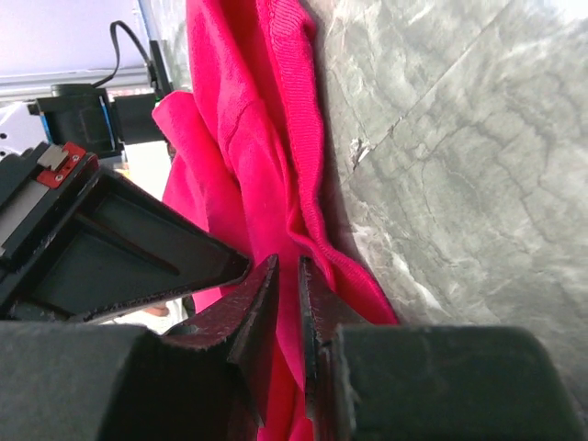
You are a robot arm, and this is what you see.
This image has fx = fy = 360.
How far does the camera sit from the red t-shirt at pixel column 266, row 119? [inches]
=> 5.4in.
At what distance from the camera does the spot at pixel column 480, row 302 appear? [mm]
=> 72mm.
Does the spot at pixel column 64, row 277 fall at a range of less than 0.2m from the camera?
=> Yes.
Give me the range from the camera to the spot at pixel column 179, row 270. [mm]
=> 162mm.
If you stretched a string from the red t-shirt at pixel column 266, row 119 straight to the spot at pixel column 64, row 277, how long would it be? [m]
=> 0.102m.
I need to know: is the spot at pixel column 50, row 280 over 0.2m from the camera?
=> No.
